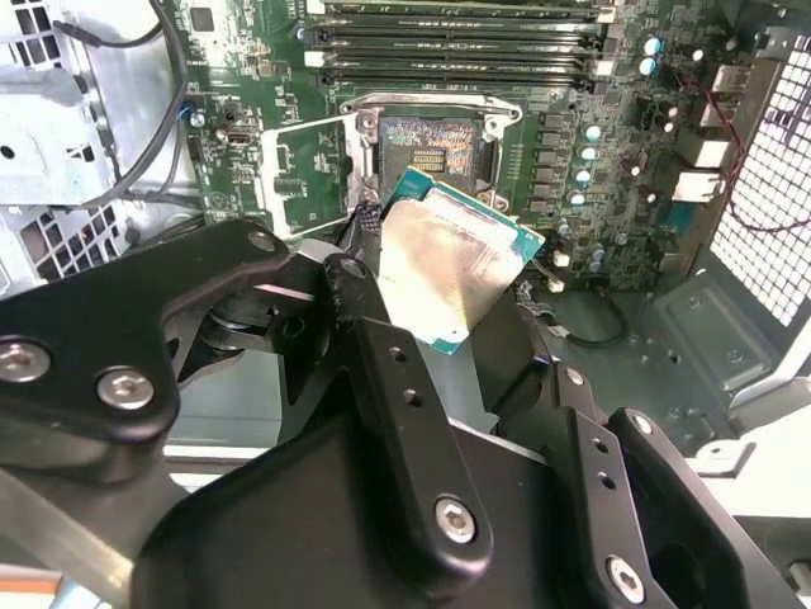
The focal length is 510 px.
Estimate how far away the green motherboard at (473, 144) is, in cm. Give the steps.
Physical size ≈ 28.4 cm
Edge pixels: (189, 144), (674, 144)
Size in pixels = 674 − 189 = 485 px
Depth = focal length × physical size / size in pixels = 510 × 28.4 / 485 = 29.9 cm
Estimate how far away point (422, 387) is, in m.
0.082
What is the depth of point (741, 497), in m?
0.241
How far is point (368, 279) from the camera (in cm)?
11.6
